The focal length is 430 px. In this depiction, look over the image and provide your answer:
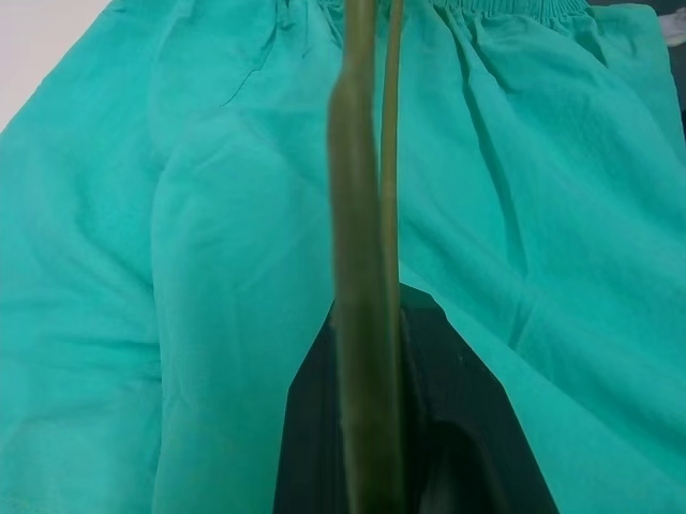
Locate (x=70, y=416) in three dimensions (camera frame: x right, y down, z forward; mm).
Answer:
(-94, 54, 144)

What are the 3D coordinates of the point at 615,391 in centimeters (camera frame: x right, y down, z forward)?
(8.1, 3.9, 12.5)

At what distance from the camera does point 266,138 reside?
17.2 cm

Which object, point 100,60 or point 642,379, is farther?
point 100,60

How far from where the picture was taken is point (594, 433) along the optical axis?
0.118 m

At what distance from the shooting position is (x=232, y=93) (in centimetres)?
20.3

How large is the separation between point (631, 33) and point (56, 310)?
0.279 meters

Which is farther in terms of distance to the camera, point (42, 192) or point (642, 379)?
point (42, 192)

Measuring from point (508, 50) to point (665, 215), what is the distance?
9.9 centimetres

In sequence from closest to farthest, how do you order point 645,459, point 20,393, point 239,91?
point 645,459
point 20,393
point 239,91

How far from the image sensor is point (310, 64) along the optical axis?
19.9 cm

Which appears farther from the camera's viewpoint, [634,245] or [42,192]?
[42,192]

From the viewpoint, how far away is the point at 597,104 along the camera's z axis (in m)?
0.170

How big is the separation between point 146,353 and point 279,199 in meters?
0.074

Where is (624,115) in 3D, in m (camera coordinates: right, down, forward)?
(0.111, -0.057, 0.165)

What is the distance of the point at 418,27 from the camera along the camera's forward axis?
0.208 meters

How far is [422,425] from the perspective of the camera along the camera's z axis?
0.062m

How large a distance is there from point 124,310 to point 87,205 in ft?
0.197

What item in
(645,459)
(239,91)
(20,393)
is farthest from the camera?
(239,91)

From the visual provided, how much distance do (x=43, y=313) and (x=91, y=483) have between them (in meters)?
0.068

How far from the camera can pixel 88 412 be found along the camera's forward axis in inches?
5.67

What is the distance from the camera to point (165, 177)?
0.157m

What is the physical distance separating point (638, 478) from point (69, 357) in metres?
0.186
